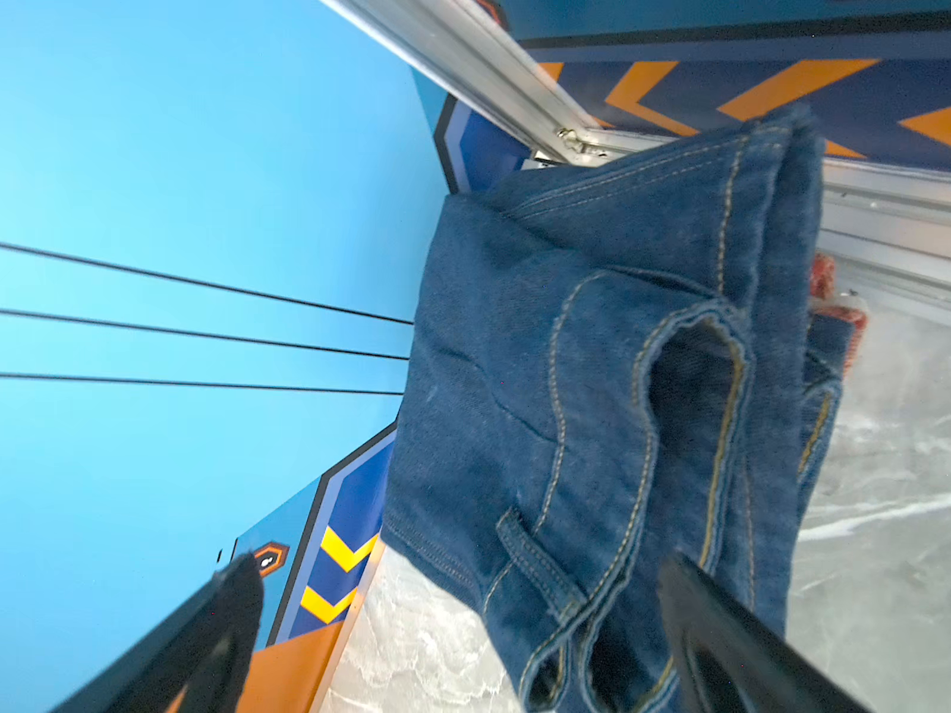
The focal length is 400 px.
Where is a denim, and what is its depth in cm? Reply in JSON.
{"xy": [624, 384], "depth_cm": 12.5}
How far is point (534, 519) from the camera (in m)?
0.18
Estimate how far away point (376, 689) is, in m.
0.42
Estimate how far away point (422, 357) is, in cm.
27.4
